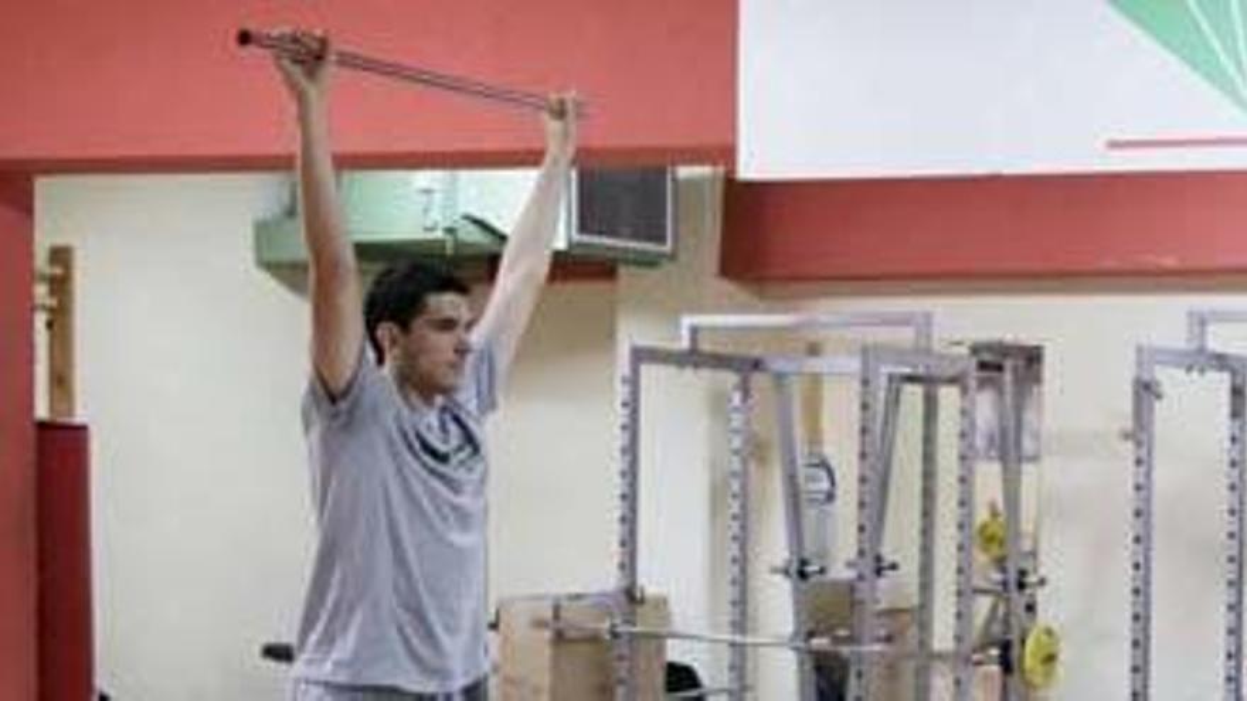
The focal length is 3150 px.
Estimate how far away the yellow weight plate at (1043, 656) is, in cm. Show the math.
Edge pixels: (1044, 623), (1037, 689)
Physical size ≈ 18.4 cm
Size in the image = √((1044 - 1037)² + (689 - 623)²) = 66 px
Depth = focal length × physical size / size in the image = 3150 × 18.4 / 66 = 878.2 cm
